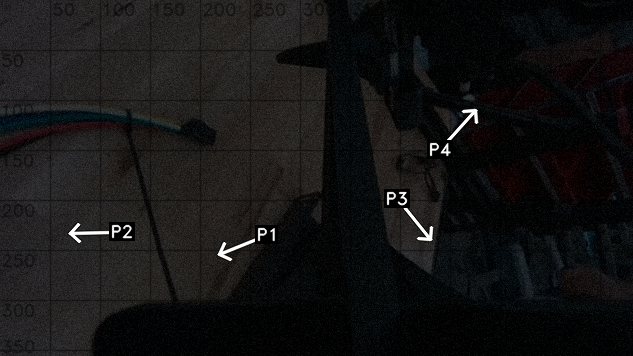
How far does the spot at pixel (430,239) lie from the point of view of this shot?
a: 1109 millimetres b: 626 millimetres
b
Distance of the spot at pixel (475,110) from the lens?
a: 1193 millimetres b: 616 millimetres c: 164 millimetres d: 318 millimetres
b
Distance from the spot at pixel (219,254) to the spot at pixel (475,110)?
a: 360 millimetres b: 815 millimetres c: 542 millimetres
c
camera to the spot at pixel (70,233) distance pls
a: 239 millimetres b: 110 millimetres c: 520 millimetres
a
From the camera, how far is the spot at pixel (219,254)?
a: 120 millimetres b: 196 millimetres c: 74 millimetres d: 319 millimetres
d
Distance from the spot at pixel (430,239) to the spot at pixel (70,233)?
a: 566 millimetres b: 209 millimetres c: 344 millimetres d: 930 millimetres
a
